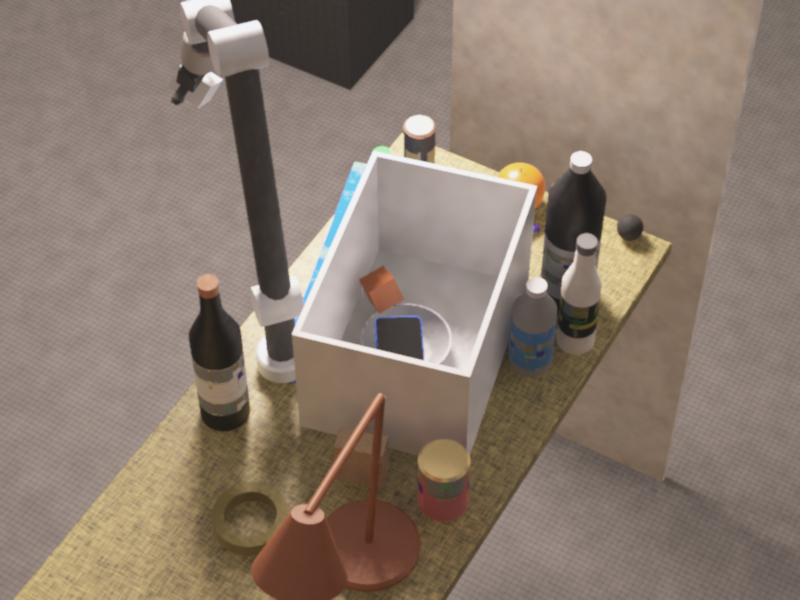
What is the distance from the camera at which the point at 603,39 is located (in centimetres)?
284.7

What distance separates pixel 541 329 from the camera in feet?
8.328

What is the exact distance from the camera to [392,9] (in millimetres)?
4449

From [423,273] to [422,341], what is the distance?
0.636 feet

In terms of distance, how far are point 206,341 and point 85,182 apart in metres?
1.902

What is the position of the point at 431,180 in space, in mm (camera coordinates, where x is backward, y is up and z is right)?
(-2630, 185, 49)

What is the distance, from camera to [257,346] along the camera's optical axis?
262.5 centimetres

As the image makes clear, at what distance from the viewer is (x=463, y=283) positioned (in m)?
2.744

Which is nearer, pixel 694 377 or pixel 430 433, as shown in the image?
pixel 430 433

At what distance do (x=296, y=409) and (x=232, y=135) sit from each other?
1843 mm

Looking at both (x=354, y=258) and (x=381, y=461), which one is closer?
(x=381, y=461)

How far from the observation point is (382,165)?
2.638 m

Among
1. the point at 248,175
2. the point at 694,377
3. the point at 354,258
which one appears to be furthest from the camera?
the point at 694,377

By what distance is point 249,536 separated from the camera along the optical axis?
2415 mm

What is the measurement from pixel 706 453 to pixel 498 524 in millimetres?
490

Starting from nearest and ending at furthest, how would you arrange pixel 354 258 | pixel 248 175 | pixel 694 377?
pixel 248 175, pixel 354 258, pixel 694 377

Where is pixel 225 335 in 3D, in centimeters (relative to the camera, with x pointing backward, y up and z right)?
(-241.3, -5.0, -24.7)

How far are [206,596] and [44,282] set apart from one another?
1.777 m

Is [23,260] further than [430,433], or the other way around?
[23,260]

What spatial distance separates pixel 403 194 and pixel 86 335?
1445 mm

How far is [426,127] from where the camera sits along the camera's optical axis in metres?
2.788

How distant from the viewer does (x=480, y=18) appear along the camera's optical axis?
9.728 ft

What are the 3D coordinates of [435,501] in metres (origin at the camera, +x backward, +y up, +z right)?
(-2.416, -0.286, 0.050)
